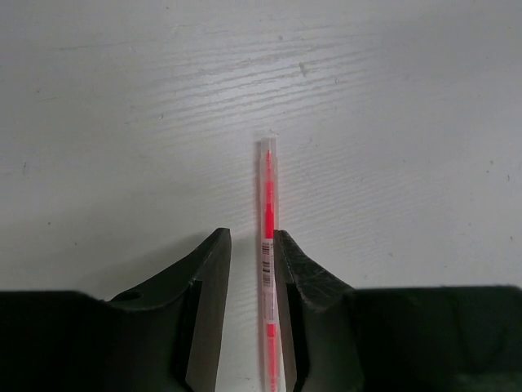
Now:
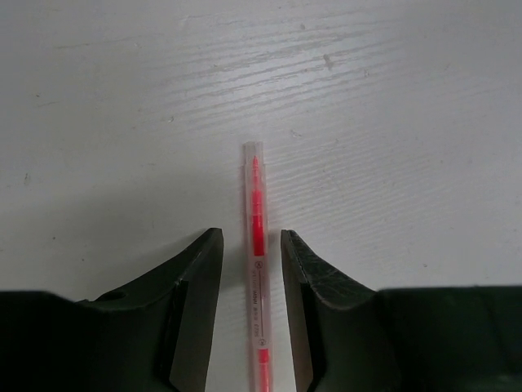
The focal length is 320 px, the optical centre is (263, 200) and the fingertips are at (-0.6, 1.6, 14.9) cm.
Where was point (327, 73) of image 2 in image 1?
[302, 79]
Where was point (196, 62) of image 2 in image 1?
[185, 66]
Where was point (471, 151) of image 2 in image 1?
[430, 152]
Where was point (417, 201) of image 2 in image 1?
[382, 195]
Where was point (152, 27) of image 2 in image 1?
[145, 33]
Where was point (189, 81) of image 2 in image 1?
[178, 82]
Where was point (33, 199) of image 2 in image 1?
[32, 188]
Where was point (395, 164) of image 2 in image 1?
[362, 162]
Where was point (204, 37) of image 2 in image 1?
[192, 44]
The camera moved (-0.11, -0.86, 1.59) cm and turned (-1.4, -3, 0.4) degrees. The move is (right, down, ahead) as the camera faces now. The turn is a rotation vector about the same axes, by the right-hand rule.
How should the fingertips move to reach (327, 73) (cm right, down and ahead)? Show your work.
In image 1: (302, 79)
Lens distortion: small
With the camera's turn undone = (302, 79) rotated by (1.4, 3, -0.4) degrees = (319, 69)
Disparity in x = 319 − 327 = -8 px, too small to triangulate
Depth ≈ 15.2 cm
Right of the camera = (x − centre x) × depth / focal length = (327 − 263) × 15.2 / 320 = 3.0 cm
Down from the camera = (y − centre y) × depth / focal length = (73 − 200) × 15.2 / 320 = -6.0 cm
From the fingertips = (right, down, depth) − fingertips = (3.0, -6.0, 15.2) − (-0.6, 1.6, 14.9) = (3.6, -7.6, 0.3) cm
Would the fingertips close on that exact spot? no
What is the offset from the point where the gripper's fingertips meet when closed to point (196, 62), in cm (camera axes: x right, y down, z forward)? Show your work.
In image 1: (185, 66)
Lens distortion: small
With the camera's turn undone = (185, 66) rotated by (1.4, 3, -0.4) degrees = (201, 59)
Disparity in x = 201 − 196 = 5 px, too small to triangulate
Depth ≈ 13.9 cm
Right of the camera = (x − centre x) × depth / focal length = (196 − 263) × 13.9 / 320 = -2.9 cm
Down from the camera = (y − centre y) × depth / focal length = (62 − 200) × 13.9 / 320 = -6.0 cm
From the fingertips = (right, down, depth) − fingertips = (-2.9, -6.0, 13.9) − (-0.6, 1.6, 14.9) = (-2.3, -7.6, -1.0) cm
Would the fingertips close on that exact spot? no
